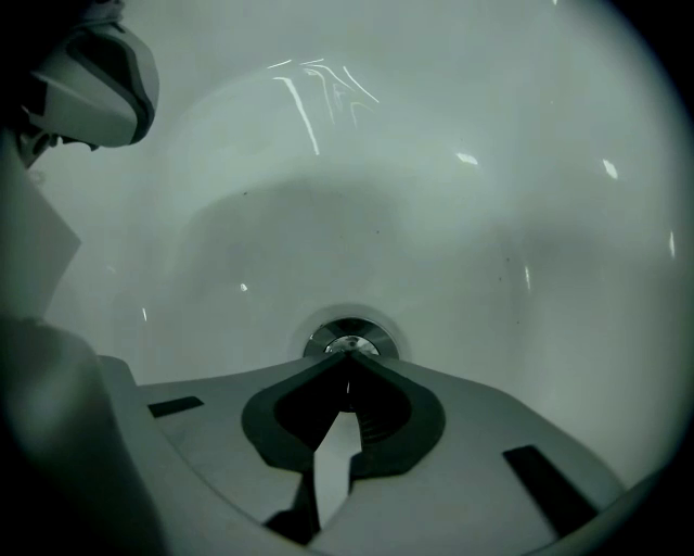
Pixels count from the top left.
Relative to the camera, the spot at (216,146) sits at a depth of 19.3 centimeters.
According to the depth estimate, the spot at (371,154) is 19.4 centimeters from the camera.
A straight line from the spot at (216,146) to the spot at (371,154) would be 26.6 centimeters long.
